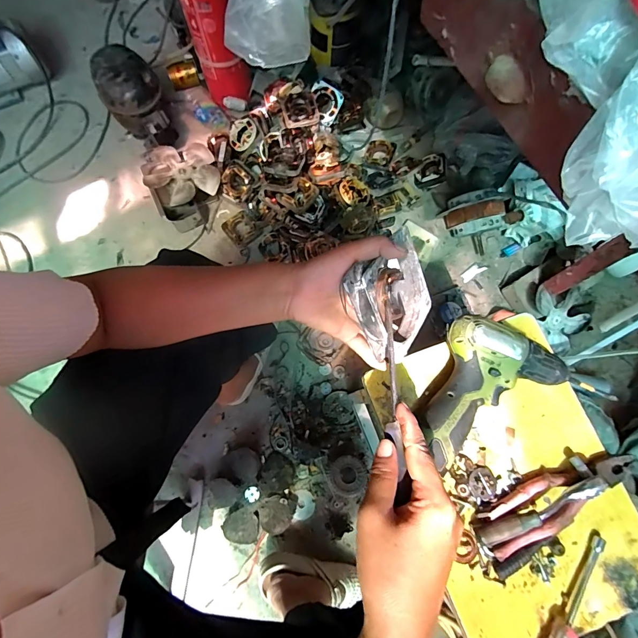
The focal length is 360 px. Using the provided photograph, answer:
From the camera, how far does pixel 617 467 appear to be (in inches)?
16.45

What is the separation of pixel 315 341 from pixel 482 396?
0.46 meters

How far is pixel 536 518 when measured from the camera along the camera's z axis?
1.262 feet

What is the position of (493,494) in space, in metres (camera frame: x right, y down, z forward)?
(0.197, 0.197, 0.410)

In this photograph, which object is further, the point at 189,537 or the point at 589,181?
the point at 189,537

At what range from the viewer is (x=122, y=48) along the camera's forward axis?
0.87m

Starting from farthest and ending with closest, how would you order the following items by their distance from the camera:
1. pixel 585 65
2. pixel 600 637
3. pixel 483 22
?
1. pixel 600 637
2. pixel 483 22
3. pixel 585 65

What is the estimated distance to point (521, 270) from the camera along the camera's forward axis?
929mm

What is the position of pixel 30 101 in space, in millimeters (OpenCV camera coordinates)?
(-813, -613, 1013)

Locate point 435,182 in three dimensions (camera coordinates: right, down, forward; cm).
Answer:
(31.1, -36.6, 96.9)

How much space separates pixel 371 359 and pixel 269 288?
0.13m

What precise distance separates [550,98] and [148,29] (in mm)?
1221

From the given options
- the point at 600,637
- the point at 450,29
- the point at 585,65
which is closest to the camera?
the point at 585,65

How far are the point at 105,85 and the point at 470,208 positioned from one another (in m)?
0.92

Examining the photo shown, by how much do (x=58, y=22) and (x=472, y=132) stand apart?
125.6cm

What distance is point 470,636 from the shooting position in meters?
0.38

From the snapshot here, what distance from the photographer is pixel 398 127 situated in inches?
40.75

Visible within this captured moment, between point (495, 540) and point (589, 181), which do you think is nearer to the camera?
point (589, 181)

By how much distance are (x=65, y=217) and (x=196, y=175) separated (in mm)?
371

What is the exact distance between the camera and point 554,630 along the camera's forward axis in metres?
0.38

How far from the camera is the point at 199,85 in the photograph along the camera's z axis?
3.381ft

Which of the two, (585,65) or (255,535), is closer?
(585,65)

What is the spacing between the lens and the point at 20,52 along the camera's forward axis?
91.5 centimetres
